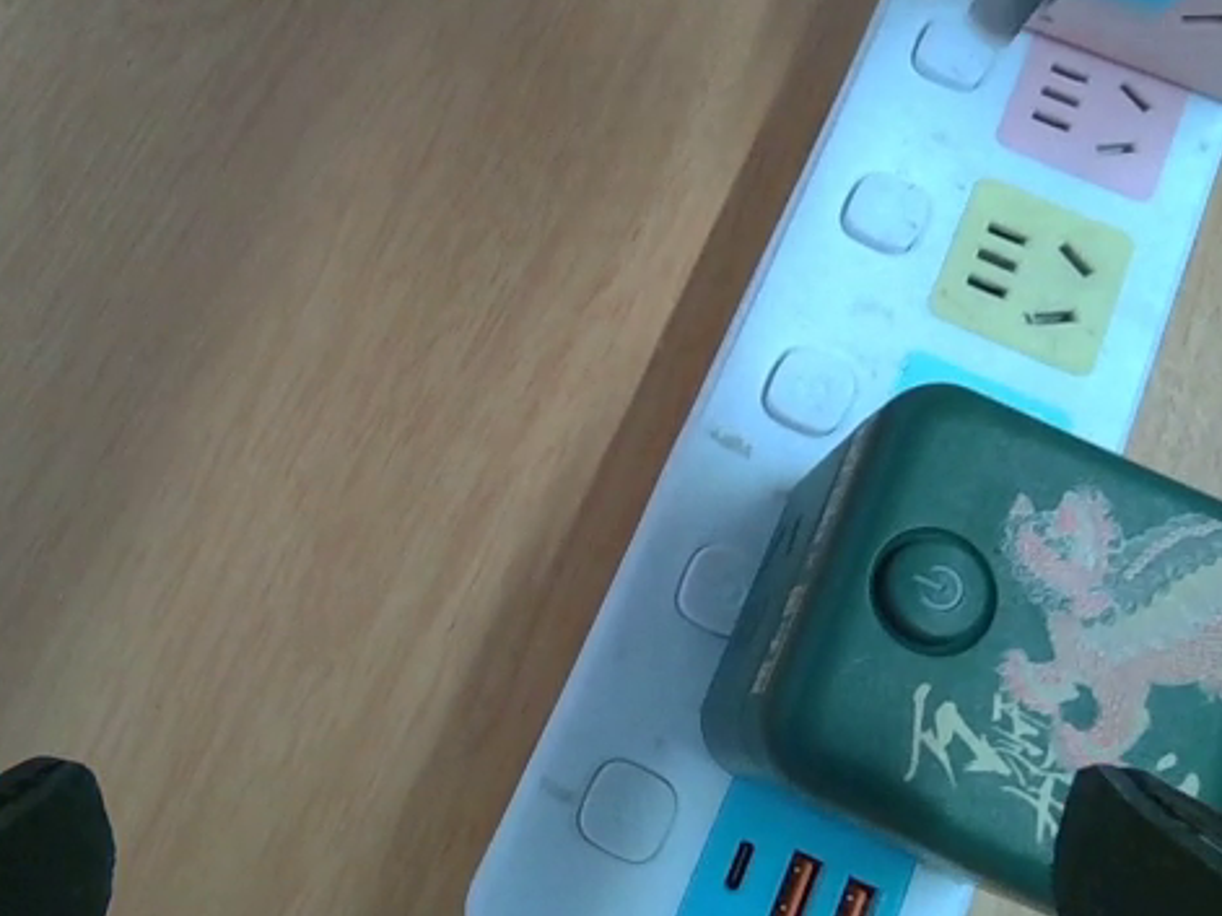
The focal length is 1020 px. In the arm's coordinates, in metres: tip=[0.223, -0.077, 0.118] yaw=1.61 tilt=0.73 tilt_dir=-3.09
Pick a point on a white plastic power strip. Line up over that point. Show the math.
White plastic power strip: pixel (592, 857)
Where the gripper would land: (586, 792)
Offset right in the picture ≈ 0.002 m
Offset up in the picture ≈ -0.011 m
Picture right, in the arm's axes = (cos(yaw), sin(yaw)) = (cos(1.61), sin(1.61)) = (-0.039, 0.999)
Picture up, in the arm's axes = (-sin(yaw), cos(yaw)) = (-0.999, -0.039)
Move = offset right · picture right + offset up · picture up = 0.002 · (-0.039, 0.999) + (-0.011) · (-0.999, -0.039) = (0.011, 0.002) m
New position = tip + move = (0.223, -0.077) + (0.011, 0.002) = (0.234, -0.075) m
Length of the move = √(0.011² + 0.002²) = 0.011 m
Lined up before moving (within 0.02 m)? 0.011 < 0.02, so yes
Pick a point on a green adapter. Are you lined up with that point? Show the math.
Green adapter: pixel (989, 611)
Where the gripper would land: (586, 792)
Offset right in the picture ≈ 0.049 m
Offset up in the picture ≈ 0.023 m
Picture right, in the arm's axes = (cos(yaw), sin(yaw)) = (cos(1.61), sin(1.61)) = (-0.039, 0.999)
Picture up, in the arm's axes = (-sin(yaw), cos(yaw)) = (-0.999, -0.039)
Move = offset right · picture right + offset up · picture up = 0.049 · (-0.039, 0.999) + 0.023 · (-0.999, -0.039) = (-0.025, 0.048) m
New position = tip + move = (0.223, -0.077) + (-0.025, 0.048) = (0.198, -0.029) m
Length of the move = √((-0.025)² + 0.048²) = 0.054 m
Lined up (within 0.02 m)? 0.054 ≥ 0.02, so no
